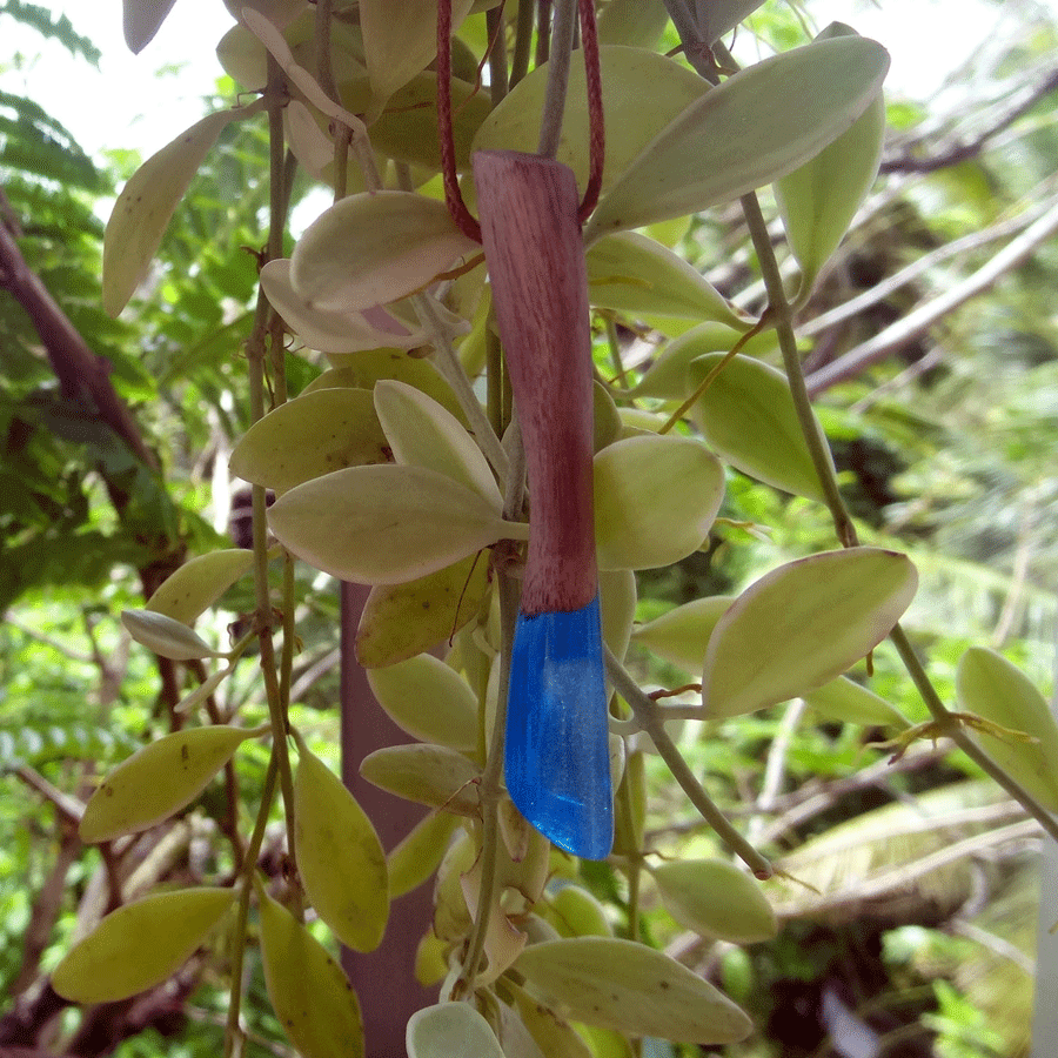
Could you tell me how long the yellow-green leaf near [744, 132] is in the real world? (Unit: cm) 3.5 centimetres
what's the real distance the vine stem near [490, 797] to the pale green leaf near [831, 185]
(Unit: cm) 8.7 centimetres
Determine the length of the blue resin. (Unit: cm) 2.4 centimetres
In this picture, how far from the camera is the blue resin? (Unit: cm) 13.1 centimetres
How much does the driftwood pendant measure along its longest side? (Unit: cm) 6.7 centimetres
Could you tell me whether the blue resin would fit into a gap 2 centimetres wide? Yes
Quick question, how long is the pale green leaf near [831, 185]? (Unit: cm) 3.3 centimetres
